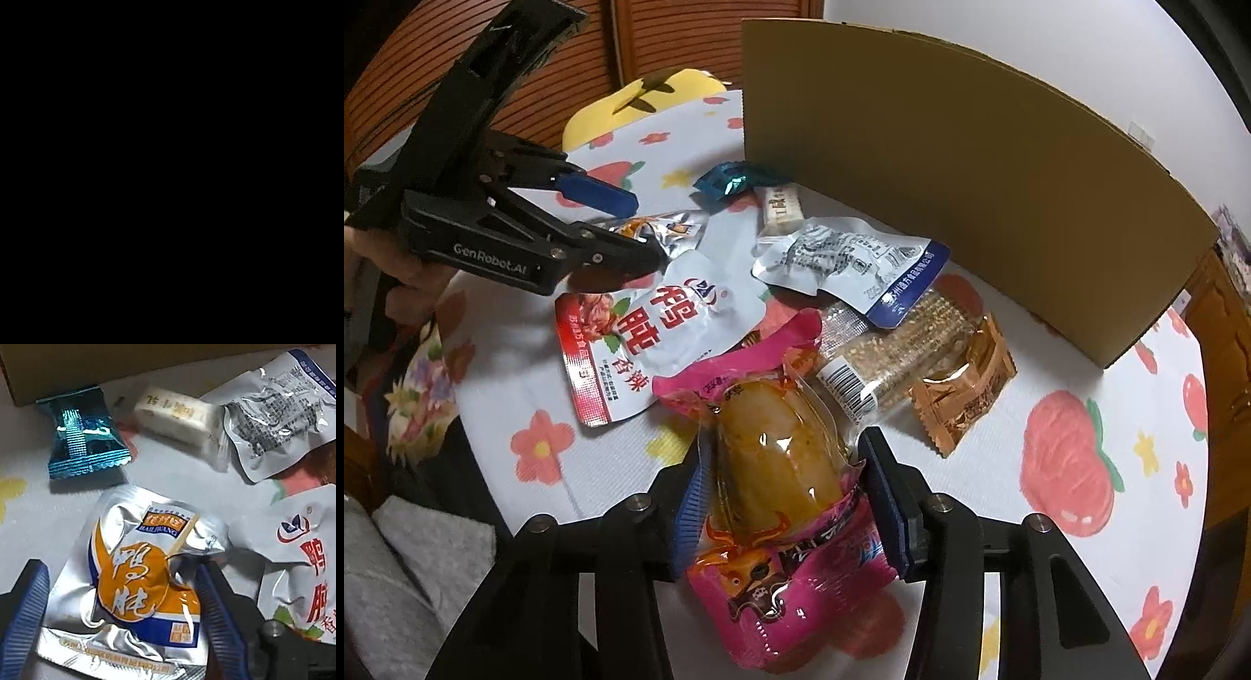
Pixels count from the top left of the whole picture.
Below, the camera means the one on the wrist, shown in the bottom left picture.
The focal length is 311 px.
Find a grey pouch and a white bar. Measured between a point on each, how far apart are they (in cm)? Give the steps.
Grey pouch: at (288, 416), depth ≈ 14.2 cm
White bar: at (176, 413), depth ≈ 14.8 cm
Offset across the image ≈ 6.0 cm
Depth offset = 14.8 - 14.2 = 0.6 cm
Distance = sqrt(offset across the image^2 + depth offset^2) = sqrt(6.0^2 + 0.6^2) = 6.0 cm
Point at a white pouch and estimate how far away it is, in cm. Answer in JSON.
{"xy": [311, 560], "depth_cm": 10.8}
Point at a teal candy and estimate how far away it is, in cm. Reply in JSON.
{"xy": [84, 436], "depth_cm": 13.7}
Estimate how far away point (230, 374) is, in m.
0.19
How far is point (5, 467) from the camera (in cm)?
14.9
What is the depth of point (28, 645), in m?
0.09
